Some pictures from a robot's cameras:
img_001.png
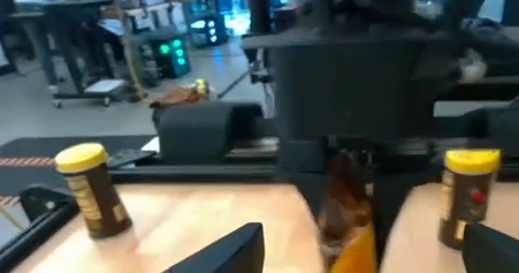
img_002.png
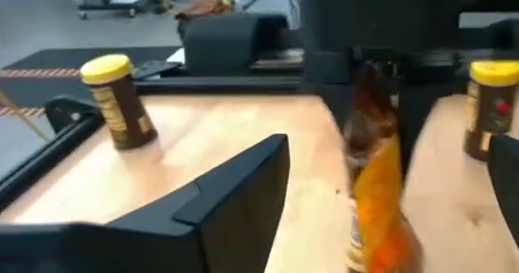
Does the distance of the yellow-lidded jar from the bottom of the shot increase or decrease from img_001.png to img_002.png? increase
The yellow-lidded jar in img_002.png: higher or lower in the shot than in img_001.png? higher
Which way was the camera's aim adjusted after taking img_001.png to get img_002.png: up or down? down
